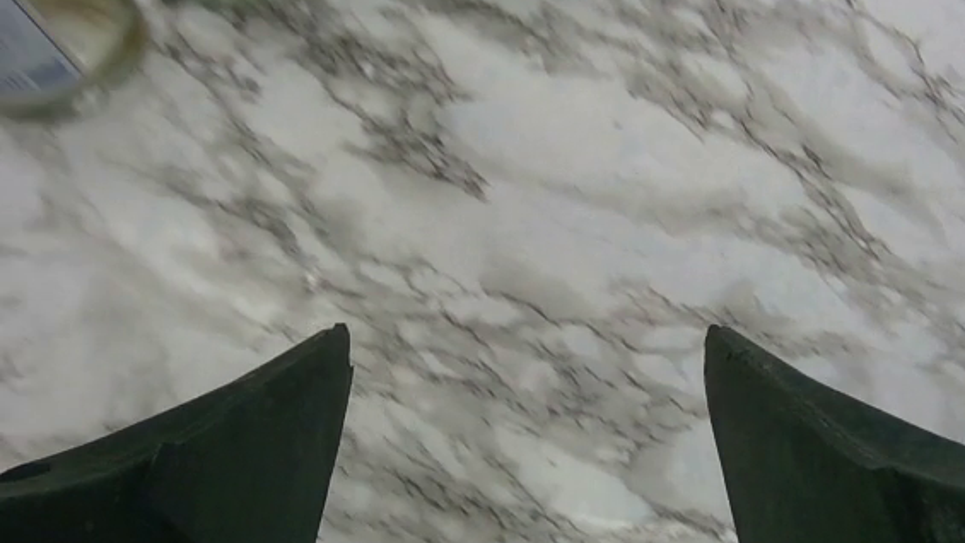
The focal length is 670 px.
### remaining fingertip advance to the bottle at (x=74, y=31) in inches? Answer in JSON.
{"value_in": 6.9}

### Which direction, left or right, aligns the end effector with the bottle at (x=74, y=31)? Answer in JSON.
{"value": "left"}

